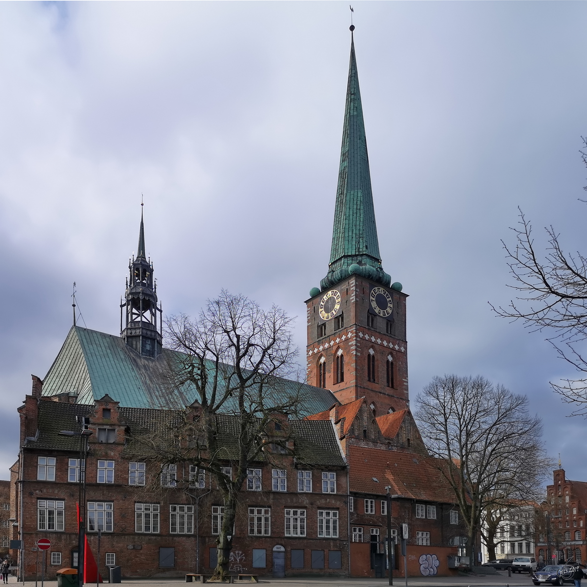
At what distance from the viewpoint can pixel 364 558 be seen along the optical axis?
49.9m

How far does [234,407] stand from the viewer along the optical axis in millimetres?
66875

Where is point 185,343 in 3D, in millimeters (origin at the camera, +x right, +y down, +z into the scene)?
(-6055, 2775, 41375)

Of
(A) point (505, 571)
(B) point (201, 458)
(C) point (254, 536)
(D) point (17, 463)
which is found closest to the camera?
(B) point (201, 458)

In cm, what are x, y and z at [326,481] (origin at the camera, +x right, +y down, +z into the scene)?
(220, 1271, 5003)

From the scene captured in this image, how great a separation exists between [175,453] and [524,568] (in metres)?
42.3

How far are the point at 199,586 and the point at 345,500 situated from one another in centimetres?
1726

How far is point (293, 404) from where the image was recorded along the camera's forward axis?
3988cm

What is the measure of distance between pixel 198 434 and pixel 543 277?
30271 millimetres

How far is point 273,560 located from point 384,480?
11299mm

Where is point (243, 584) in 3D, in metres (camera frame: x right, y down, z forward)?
(-2.42, 14.02, 35.69)

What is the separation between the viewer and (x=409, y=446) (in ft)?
235

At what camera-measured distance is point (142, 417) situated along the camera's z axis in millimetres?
48875

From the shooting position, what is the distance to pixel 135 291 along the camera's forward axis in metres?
65.9

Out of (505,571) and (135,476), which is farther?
(505,571)

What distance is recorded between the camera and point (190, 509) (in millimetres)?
47094

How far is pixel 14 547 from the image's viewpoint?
32.9m

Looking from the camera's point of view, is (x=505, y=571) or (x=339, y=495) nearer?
(x=339, y=495)

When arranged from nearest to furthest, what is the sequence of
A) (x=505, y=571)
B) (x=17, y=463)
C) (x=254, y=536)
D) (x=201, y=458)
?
(x=201, y=458), (x=254, y=536), (x=17, y=463), (x=505, y=571)

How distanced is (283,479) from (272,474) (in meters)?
0.78

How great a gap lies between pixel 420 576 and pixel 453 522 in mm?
8235

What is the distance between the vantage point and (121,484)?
4575 centimetres
